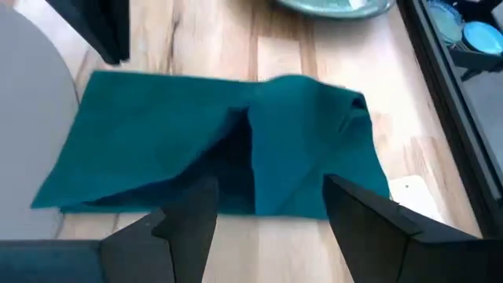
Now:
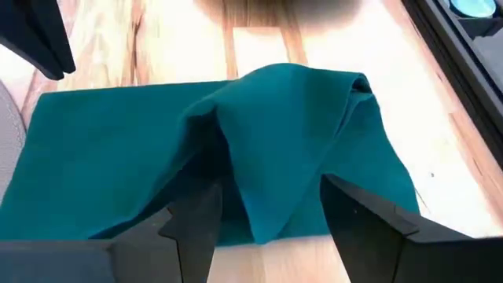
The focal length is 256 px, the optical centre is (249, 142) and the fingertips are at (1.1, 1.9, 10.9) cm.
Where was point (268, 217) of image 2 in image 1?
[269, 196]
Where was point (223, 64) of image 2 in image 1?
[246, 65]
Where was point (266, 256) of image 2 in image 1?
[263, 228]
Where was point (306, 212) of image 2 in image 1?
[299, 198]
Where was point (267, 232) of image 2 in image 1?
[267, 208]
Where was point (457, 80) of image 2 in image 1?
[442, 110]
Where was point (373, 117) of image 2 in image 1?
[365, 131]
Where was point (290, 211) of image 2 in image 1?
[287, 195]
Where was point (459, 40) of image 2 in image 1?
[450, 76]
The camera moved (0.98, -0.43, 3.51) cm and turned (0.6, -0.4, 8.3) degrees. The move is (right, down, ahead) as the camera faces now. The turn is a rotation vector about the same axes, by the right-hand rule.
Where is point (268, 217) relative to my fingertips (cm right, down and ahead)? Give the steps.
Same point in image 1: (269, 196)
Lens distortion: small
With the camera's turn undone = (269, 196) rotated by (-0.6, 0.4, -8.3) degrees = (279, 195)
Parallax in y = 195 - 217 = -22 px
Pixels from centre = 195 - 142 = 53 px
Depth = (focal length · move down - pixels from centre · move ahead) / parallax = (256 · (-0.43) - 53 · 3.51) / (-22) = (-110.08 - 186.03) / (-22) = -296.11 / (-22) = 13.5 cm
Right of the camera = (x - centre x) · depth / focal length = (268 - 249) · 13.5 / 256 = 1.0 cm
Down from the camera = (y - centre y) · depth / focal length = (217 - 142) · 13.5 / 256 = 4.0 cm
From the fingertips = (right, down, depth) - fingertips = (1.0, 4.0, 13.5) - (1.1, 1.9, 10.9) = (-0.1, 2.1, 2.6) cm
Between the fingers? no
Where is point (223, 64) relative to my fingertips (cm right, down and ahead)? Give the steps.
Same point in image 1: (246, 65)
Lens distortion: small
With the camera's turn undone = (246, 65) rotated by (-0.6, 0.4, -8.3) degrees = (237, 69)
Parallax in x = 237 - 223 = 14 px
Pixels from centre = 237 - 249 = -12 px
Depth = (focal length · move right - pixels from centre · move ahead) / parallax = (256 · 0.98 - (-12) · 3.51) / 14 = (250.88 - (-42.12)) / 14 = 293 / 14 = 20.9 cm
Right of the camera = (x - centre x) · depth / focal length = (223 - 249) · 20.9 / 256 = -2.1 cm
Down from the camera = (y - centre y) · depth / focal length = (64 - 142) · 20.9 / 256 = -6.4 cm
From the fingertips = (right, down, depth) - fingertips = (-2.1, -6.4, 20.9) - (1.1, 1.9, 10.9) = (-3.2, -8.3, 10.0) cm
Between the fingers? no
